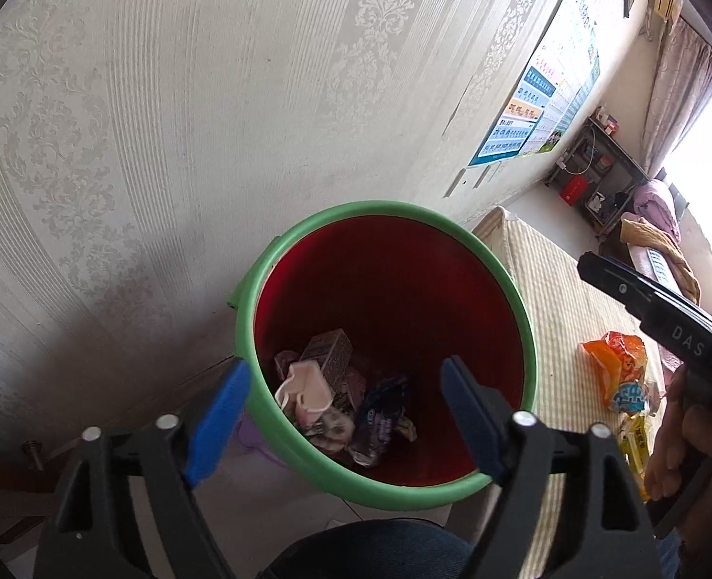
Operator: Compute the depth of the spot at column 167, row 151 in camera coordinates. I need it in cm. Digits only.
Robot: 16.6
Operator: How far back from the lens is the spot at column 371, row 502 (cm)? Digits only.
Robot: 12.5
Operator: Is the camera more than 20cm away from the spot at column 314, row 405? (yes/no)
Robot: yes
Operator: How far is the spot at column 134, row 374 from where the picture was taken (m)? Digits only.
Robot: 0.328
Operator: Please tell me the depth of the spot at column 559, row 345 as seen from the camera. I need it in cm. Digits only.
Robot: 28.2
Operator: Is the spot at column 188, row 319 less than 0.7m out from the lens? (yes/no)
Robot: yes
